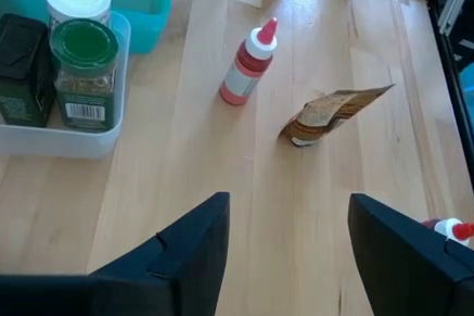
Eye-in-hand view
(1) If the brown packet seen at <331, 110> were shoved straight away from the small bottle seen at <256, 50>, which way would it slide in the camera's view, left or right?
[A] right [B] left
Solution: [A] right
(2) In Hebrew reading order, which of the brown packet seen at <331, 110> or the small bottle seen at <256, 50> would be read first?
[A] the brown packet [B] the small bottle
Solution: [A] the brown packet
